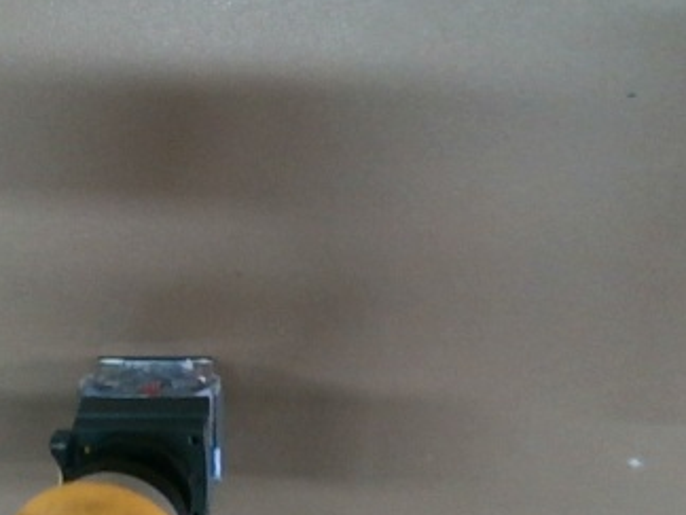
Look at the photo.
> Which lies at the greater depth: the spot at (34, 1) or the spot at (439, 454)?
spot at (439, 454)
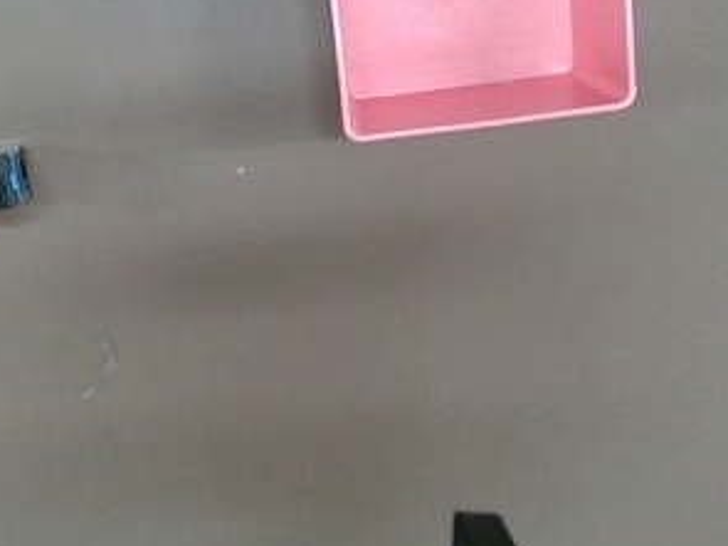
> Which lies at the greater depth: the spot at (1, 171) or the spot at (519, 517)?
spot at (519, 517)
